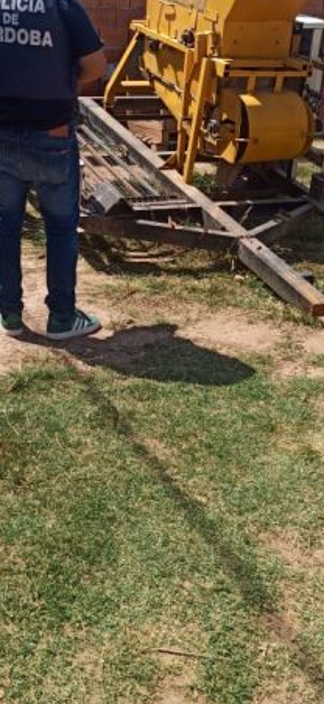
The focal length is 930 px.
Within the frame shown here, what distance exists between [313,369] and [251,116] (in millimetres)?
2084

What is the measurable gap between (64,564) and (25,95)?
7.06 ft

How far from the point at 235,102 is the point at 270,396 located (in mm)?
2574

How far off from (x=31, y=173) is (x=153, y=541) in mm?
1984

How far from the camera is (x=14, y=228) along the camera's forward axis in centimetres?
446

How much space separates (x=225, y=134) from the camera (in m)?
6.13

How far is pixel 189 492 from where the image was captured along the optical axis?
340cm

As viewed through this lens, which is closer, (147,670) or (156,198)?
(147,670)

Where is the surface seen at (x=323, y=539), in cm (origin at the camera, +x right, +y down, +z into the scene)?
(55, 63, 323)

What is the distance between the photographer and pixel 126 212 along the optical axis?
5.55 metres

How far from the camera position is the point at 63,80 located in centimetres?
411

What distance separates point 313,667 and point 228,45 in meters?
4.26

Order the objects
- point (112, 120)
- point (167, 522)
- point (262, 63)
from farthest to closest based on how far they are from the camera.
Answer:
1. point (112, 120)
2. point (262, 63)
3. point (167, 522)

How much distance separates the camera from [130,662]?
266cm

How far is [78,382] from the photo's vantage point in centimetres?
414

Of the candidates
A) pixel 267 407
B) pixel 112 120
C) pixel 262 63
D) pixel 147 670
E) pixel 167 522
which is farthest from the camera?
pixel 112 120

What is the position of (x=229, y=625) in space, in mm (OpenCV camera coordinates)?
(198, 795, 2811)

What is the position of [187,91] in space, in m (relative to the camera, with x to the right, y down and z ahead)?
(0.18, -1.81, 6.36)

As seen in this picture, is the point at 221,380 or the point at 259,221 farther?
the point at 259,221

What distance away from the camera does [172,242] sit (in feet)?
18.2

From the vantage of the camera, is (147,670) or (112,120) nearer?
(147,670)

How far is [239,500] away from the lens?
11.1ft

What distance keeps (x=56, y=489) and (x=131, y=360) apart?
119 centimetres
